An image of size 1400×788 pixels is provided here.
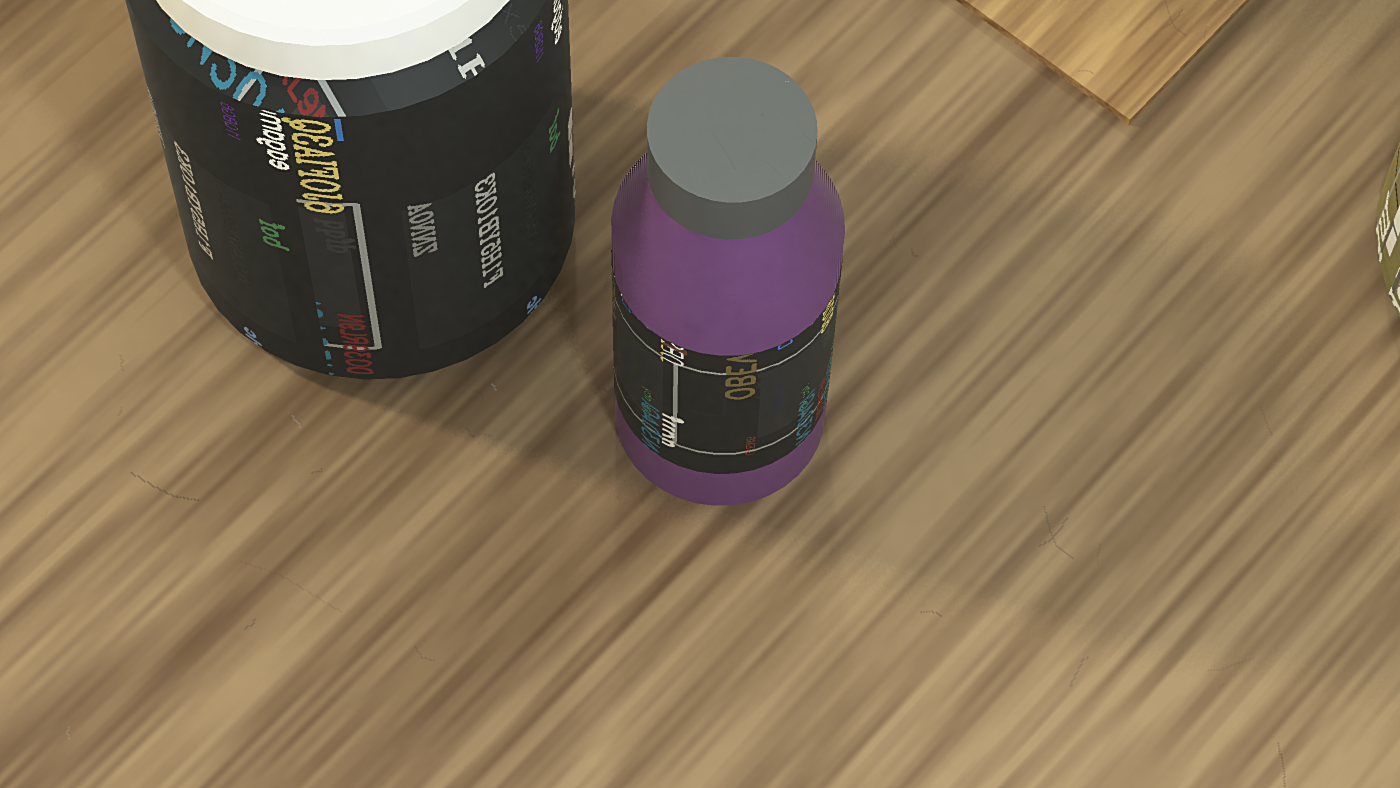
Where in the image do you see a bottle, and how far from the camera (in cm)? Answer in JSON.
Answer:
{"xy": [725, 286], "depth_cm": 59.1}

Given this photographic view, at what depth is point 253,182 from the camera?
60.7cm

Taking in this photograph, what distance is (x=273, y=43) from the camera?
1.860ft

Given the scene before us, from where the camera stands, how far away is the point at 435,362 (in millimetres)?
668

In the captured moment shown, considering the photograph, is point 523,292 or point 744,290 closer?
point 744,290

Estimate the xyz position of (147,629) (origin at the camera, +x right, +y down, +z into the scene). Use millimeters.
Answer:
(-109, 47, 651)

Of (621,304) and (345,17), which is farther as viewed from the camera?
(621,304)

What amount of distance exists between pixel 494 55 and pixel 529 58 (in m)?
0.013

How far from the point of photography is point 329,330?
65.3 cm

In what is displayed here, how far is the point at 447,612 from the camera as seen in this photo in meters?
0.654

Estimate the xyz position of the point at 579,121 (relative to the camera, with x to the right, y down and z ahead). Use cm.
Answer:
(-2.6, -5.8, 70.6)

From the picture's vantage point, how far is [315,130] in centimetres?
58.5

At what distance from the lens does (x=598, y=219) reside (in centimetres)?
69.5

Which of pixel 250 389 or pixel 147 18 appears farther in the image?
pixel 250 389

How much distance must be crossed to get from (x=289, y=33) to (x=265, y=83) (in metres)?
0.017

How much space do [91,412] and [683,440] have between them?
0.411ft

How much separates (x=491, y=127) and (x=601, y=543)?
3.91 inches

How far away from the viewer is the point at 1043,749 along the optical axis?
0.642 meters
